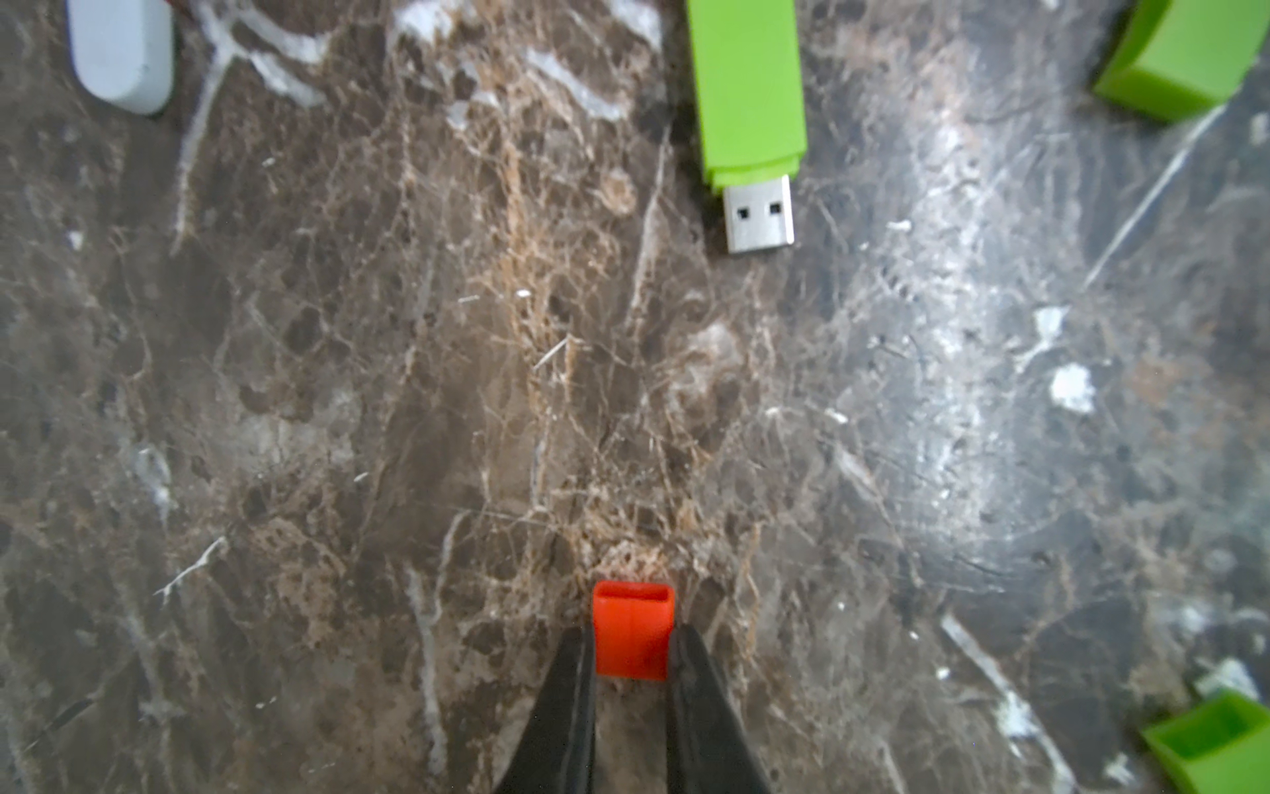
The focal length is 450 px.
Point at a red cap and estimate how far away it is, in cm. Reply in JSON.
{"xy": [632, 629], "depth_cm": 9.1}
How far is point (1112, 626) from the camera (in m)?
0.09
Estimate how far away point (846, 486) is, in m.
0.09
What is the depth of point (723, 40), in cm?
8.0
